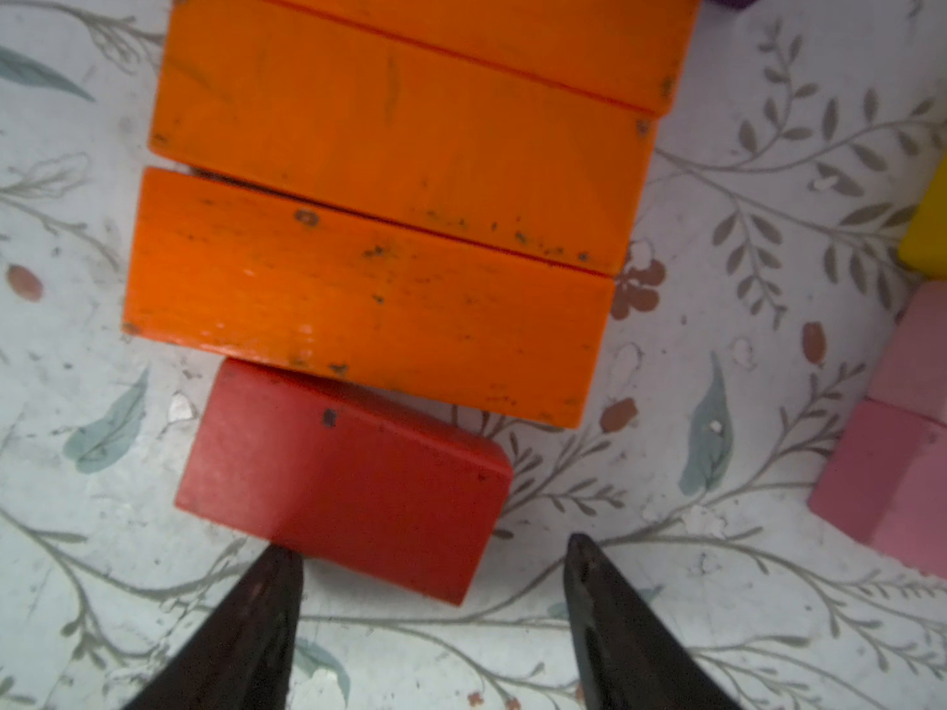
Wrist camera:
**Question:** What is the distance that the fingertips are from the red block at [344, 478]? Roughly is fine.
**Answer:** Close to 3 centimetres.

